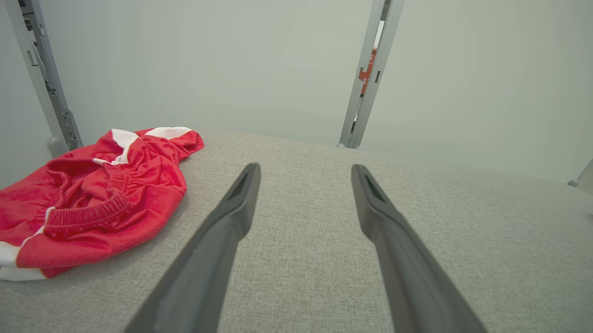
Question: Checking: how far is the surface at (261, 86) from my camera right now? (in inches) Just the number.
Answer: 28.9

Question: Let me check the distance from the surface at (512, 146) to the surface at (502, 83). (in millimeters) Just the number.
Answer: 255

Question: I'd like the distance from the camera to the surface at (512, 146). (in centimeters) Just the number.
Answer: 79.4

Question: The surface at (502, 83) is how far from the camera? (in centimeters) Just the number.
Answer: 69.4

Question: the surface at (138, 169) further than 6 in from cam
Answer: yes

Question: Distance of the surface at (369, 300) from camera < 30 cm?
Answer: yes

